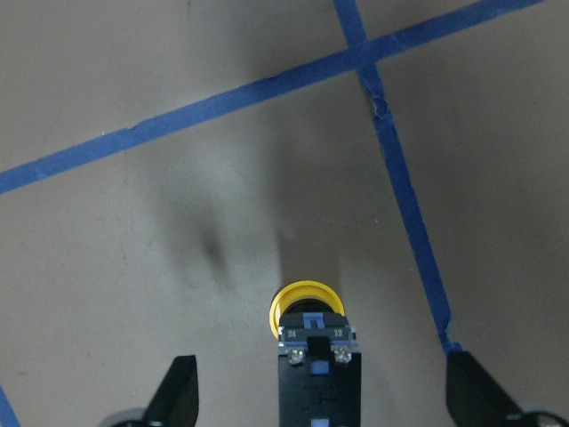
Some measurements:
please estimate depth for the spot at pixel (551,60)
No need to be exact. Don't use digits. -> Eight inches
From the spot at pixel (390,64), how far is the spot at pixel (34,129)? No need to be exact. Don't use digits. -> Seven inches
what depth is the spot at pixel (93,389) at
No need to be exact. Don't use digits. -> Nine inches
what depth is the spot at pixel (34,129) at
No need to be exact. Don't use digits. -> Eight inches
Is the spot at pixel (370,180) in excess of 10 inches from the lens? (Y/N) -> N
What's the depth to the spot at pixel (102,126)? No need to be exact. Don't use digits. -> Eight inches
For this image, determine the depth of the spot at pixel (390,64). No need to be exact. Don't use digits. -> Eight inches
